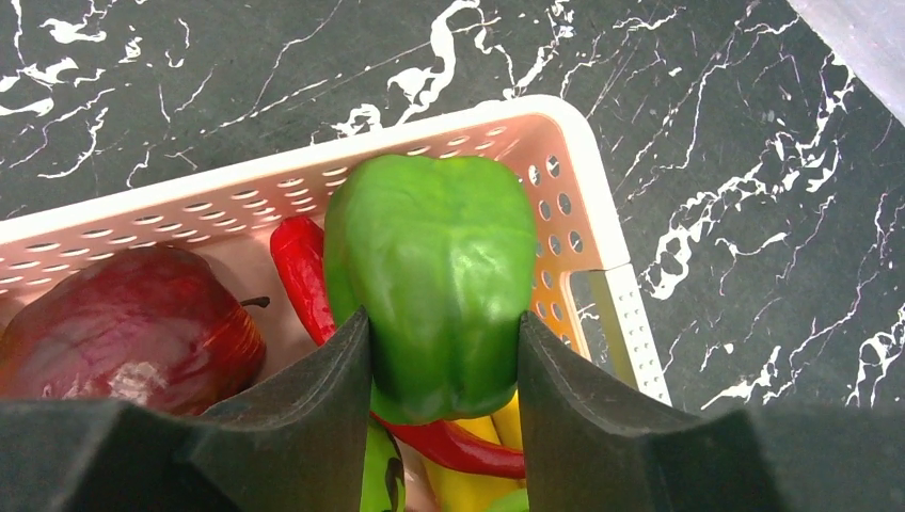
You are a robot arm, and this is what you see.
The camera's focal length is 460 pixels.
For this image, determine the depth of the pink basket near (x=211, y=212). (in cm) A rough figure will do. I'd estimate 16 centimetres.
Can I get the width of the glossy green pepper near (x=428, y=224)? (in cm) A rough figure will do. My estimate is 6 centimetres.
Say which is nearer to the lens: the red chili near (x=473, y=456) or the glossy green pepper near (x=428, y=224). The glossy green pepper is closer.
